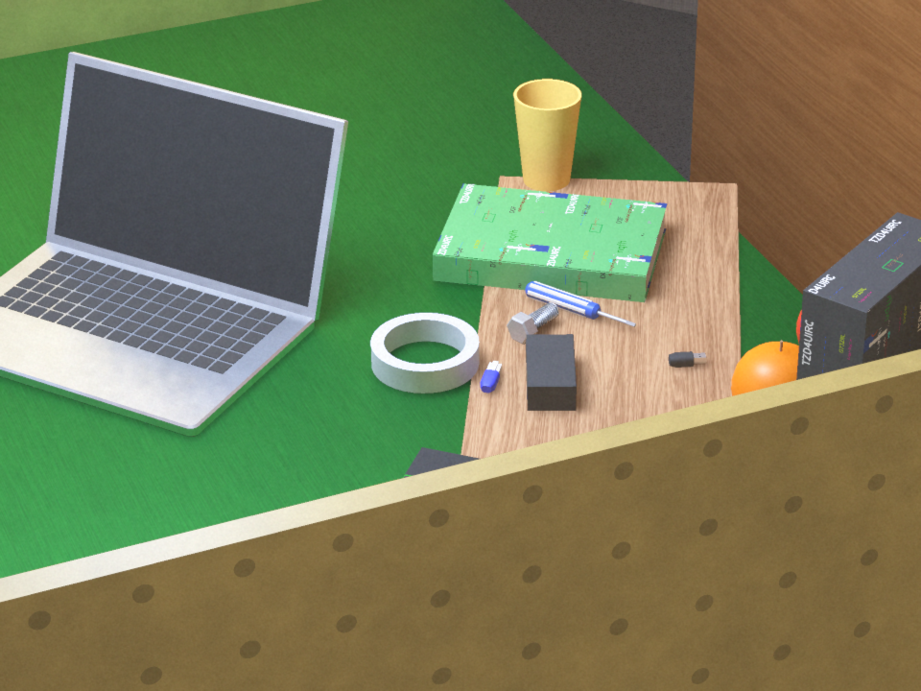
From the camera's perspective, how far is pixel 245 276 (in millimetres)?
2434

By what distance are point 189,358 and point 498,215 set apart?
1.207 feet

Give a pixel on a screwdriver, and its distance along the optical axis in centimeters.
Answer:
(568, 301), 242.2 centimeters

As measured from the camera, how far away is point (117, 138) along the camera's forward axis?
2476mm

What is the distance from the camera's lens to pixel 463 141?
272.8 cm

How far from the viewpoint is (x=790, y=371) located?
2213mm

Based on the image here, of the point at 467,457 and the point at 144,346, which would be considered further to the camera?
the point at 144,346

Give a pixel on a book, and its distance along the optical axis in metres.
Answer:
[551,242], 2.483 metres

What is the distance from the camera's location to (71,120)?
249.7cm

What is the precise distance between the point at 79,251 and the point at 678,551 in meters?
1.12

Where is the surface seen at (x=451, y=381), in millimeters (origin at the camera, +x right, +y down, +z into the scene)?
(-8, 33, 2317)

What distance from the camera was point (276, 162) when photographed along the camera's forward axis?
2399mm

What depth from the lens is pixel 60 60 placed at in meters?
2.90

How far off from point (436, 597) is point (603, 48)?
11.240 ft

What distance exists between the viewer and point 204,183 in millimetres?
2439

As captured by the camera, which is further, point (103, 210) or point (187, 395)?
point (103, 210)

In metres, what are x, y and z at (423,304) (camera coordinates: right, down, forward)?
(-0.036, -0.039, 2.449)

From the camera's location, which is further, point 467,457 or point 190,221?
point 190,221

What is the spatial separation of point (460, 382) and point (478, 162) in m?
0.43
